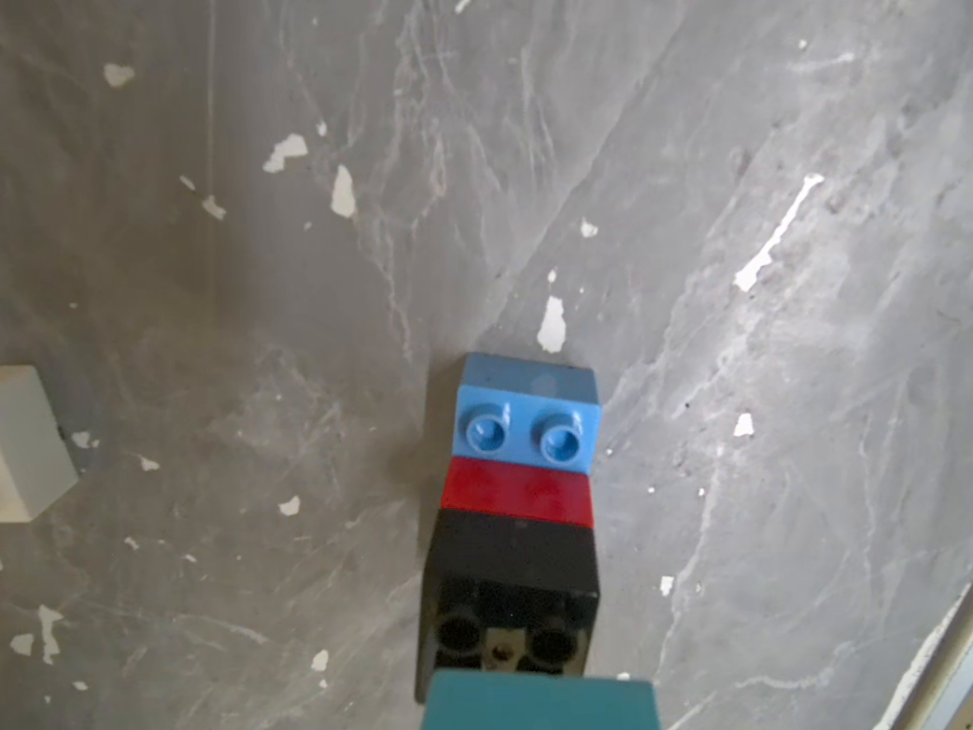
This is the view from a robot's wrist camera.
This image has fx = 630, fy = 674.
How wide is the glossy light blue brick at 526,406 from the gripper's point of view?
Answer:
~3.1 centimetres
